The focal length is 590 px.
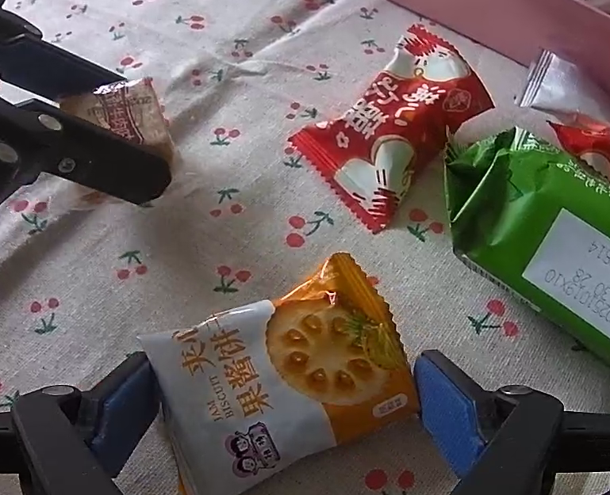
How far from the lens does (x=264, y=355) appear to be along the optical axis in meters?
0.129

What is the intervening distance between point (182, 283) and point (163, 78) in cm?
10.4

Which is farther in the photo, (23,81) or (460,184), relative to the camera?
(23,81)

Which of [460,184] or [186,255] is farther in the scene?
[186,255]

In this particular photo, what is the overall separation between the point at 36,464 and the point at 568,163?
5.64 inches

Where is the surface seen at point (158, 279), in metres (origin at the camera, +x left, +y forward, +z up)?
(0.046, 0.183, -0.010)

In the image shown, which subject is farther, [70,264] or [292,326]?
[70,264]

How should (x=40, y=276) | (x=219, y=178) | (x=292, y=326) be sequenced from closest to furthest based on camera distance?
(x=292, y=326) → (x=40, y=276) → (x=219, y=178)

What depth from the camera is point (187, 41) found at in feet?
0.853

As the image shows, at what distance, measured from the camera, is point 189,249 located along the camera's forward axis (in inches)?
7.52

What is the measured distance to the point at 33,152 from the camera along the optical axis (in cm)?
12.9

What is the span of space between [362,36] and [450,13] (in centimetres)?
4.6

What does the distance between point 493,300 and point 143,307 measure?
110 mm

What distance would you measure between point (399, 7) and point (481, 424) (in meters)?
0.249

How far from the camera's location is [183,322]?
0.175 meters

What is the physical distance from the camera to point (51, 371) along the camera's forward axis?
16.2cm

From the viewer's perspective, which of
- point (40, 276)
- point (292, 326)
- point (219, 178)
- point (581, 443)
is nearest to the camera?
point (581, 443)

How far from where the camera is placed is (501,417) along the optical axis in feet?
0.307

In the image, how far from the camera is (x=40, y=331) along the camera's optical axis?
170 mm

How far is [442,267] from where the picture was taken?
0.189m

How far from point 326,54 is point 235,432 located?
190 mm

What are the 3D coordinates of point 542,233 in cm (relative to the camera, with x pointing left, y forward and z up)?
(-6.2, 14.8, 0.3)

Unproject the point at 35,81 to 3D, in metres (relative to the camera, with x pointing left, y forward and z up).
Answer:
(0.101, 0.199, 0.061)
